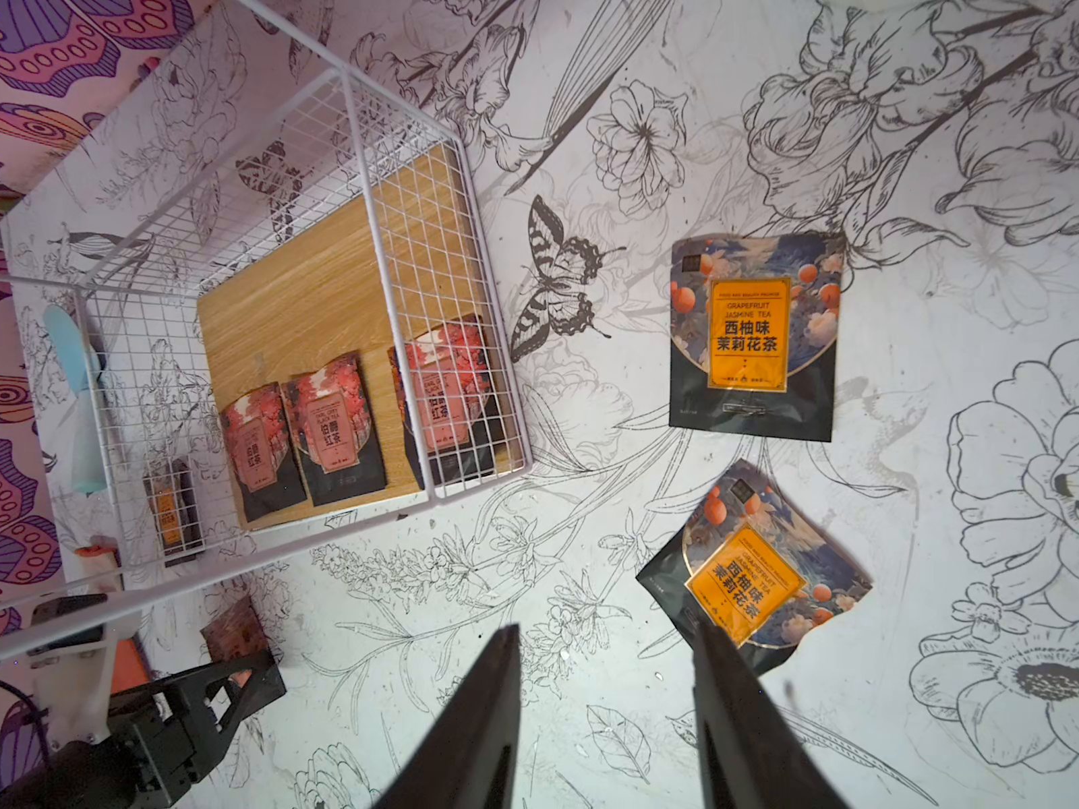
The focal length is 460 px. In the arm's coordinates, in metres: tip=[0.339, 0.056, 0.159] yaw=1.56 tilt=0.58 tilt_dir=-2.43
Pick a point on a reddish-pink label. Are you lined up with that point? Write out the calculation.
Reddish-pink label: pixel (328, 411)
Where the gripper would land: (725, 495)
Offset right in the image: about -0.274 m
Offset up in the image: about 0.032 m
Image right, in the arm's axes = (cos(yaw), sin(yaw)) = (cos(1.56), sin(1.56)) = (0.011, 1.000)
Image up, in the arm's axes = (-sin(yaw), cos(yaw)) = (-1.000, 0.011)
Move = offset right * image right + offset up * image up = -0.274 * (0.011, 1.000) + 0.032 * (-1.000, 0.011) = (-0.035, -0.274) m
New position = tip + move = (0.339, 0.056) + (-0.035, -0.274) = (0.304, -0.218) m
Distance to move = sqrt((-0.035)^2 + (-0.274)^2) = 0.276 m
Lined up (within 0.02 m)? 0.276 >= 0.02, so no
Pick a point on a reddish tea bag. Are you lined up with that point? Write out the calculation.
Reddish tea bag: pixel (341, 459)
Where the gripper would land: (725, 495)
Offset right in the image: about -0.265 m
Offset up in the image: about 0.000 m
Image right, in the arm's axes = (cos(yaw), sin(yaw)) = (cos(1.56), sin(1.56)) = (0.011, 1.000)
Image up, in the arm's axes = (-sin(yaw), cos(yaw)) = (-1.000, 0.011)
Move = offset right * image right + offset up * image up = -0.265 * (0.011, 1.000) + 0.000 * (-1.000, 0.011) = (-0.003, -0.265) m
New position = tip + move = (0.339, 0.056) + (-0.003, -0.265) = (0.336, -0.209) m
Distance to move = sqrt((-0.003)^2 + (-0.265)^2) = 0.265 m
Lined up (within 0.02 m)? 0.265 >= 0.02, so no
